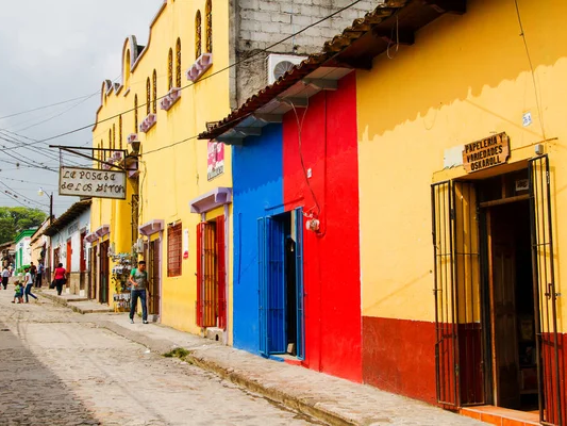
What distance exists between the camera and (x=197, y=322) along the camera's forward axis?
16473mm

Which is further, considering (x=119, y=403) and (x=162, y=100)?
(x=162, y=100)

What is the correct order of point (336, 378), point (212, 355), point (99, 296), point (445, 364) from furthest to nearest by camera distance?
point (99, 296) > point (212, 355) > point (336, 378) > point (445, 364)

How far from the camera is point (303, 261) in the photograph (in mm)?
11428

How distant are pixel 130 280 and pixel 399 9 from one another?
14237 mm

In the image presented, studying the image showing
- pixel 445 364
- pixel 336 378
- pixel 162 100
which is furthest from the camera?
pixel 162 100

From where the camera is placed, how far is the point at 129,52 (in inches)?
1006

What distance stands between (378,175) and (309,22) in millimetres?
6992

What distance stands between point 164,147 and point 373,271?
11.6 m

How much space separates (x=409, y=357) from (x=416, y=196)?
173 centimetres

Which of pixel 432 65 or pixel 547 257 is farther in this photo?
pixel 432 65

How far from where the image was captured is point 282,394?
9.06 metres

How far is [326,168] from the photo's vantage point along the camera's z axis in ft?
34.8

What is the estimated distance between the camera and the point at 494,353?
7772 millimetres

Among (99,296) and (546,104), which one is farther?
(99,296)

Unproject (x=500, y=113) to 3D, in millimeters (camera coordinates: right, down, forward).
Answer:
(1960, -898, 7059)

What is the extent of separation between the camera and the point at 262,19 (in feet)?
48.6

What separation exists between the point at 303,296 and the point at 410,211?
10.8 feet

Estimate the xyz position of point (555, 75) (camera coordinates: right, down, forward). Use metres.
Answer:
(2.20, -1.11, 6.31)

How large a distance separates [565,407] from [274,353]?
22.6 feet

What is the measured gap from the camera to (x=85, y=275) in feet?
115

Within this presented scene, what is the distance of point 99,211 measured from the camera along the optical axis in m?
31.2

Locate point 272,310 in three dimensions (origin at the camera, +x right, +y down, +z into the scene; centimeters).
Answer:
(-17, 158, 1262)
